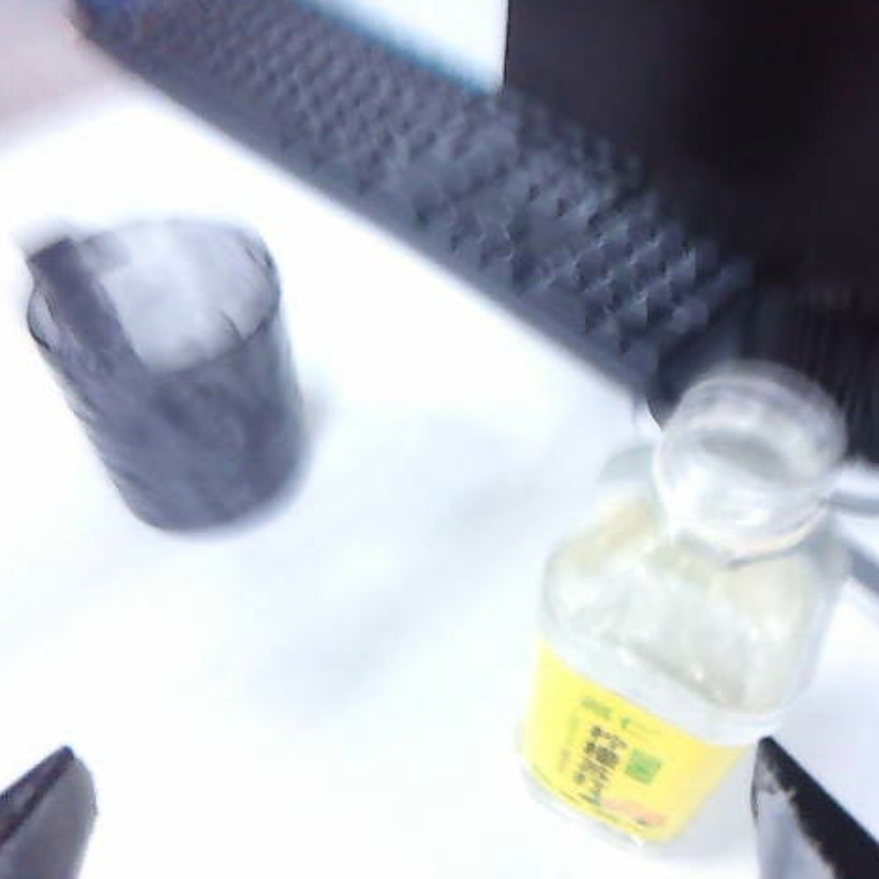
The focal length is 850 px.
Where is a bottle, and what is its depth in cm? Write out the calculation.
Position in the image: (689, 597)
Opposite edges: (582, 529), (809, 670)
Size in pixels = sqrt((809 - 582)**2 + (670 - 529)**2) = 267 px
Physical size ~ 5.4 cm
Depth = focal length * physical size / size in pixels = 850 * 5.4 / 267 = 17.2 cm
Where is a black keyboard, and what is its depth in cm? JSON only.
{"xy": [552, 219], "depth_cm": 42.8}
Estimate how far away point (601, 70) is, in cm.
35.1
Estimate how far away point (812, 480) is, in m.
0.161
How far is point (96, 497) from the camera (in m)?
0.336
